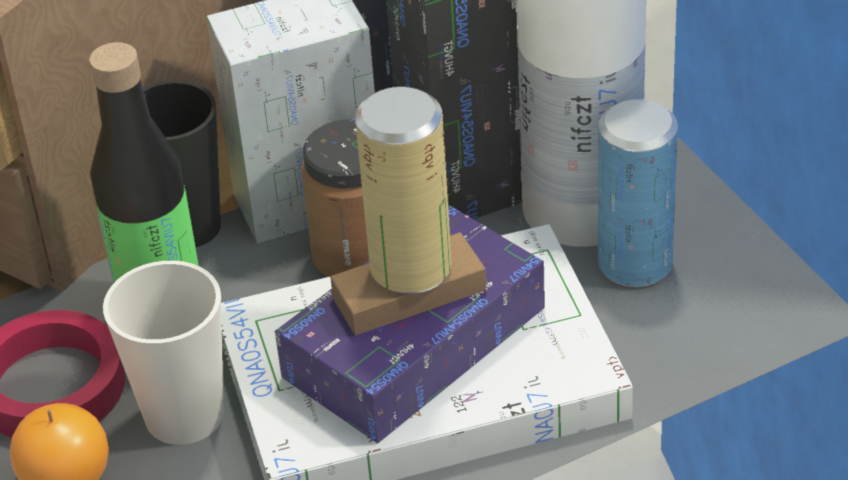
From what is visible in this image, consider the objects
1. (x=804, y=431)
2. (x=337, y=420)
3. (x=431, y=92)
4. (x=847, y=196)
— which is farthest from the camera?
(x=804, y=431)

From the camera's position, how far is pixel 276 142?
1.462 metres

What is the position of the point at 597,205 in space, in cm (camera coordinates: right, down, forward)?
(12.4, -2.5, 147.0)

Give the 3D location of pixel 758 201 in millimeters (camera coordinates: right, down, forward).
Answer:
(311, -36, 1918)

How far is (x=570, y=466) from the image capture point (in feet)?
8.108

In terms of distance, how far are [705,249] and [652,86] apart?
5.022 feet

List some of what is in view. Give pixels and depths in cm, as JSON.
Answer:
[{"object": "box", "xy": [391, 306], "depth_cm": 133.0}]

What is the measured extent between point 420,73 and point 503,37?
0.207 ft

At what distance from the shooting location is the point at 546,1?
53.47 inches

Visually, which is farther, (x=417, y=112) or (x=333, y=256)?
(x=333, y=256)

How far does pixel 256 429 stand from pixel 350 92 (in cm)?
26.2

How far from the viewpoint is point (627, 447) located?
2.489m

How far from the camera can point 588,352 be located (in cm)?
137.5

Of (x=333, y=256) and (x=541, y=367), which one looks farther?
(x=333, y=256)

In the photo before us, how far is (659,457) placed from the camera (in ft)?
8.118

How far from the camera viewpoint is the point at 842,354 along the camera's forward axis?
1783mm

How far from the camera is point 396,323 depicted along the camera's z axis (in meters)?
1.340

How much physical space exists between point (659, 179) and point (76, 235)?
419 mm
